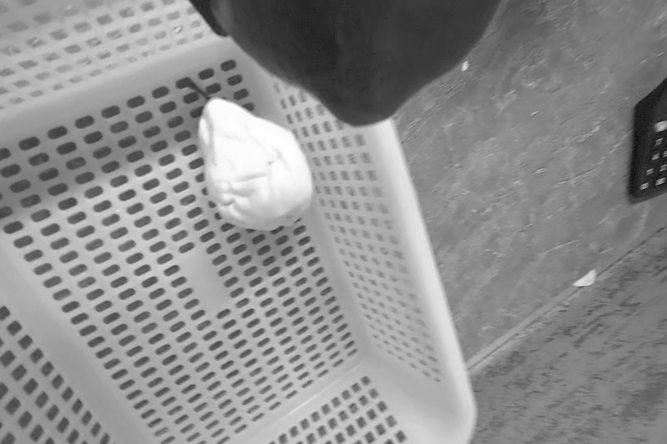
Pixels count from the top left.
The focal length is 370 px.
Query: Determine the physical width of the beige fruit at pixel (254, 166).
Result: ~6.0cm
